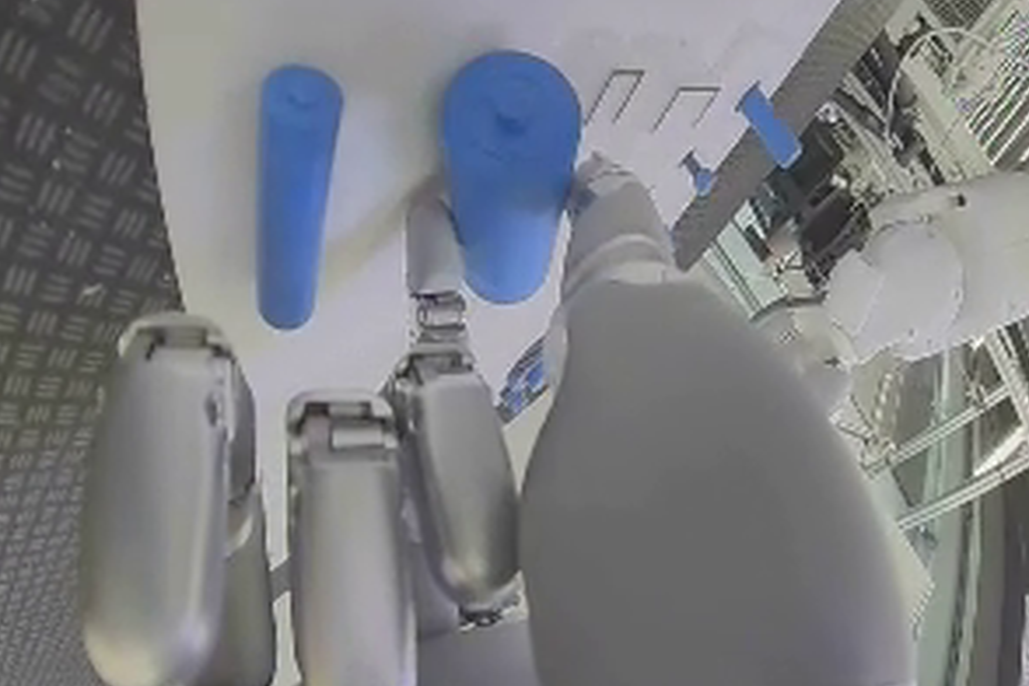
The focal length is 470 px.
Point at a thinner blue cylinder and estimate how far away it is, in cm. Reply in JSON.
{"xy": [295, 190], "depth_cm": 7.6}
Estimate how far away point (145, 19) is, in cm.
5.0
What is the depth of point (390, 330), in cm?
17.9
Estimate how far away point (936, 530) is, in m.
2.002
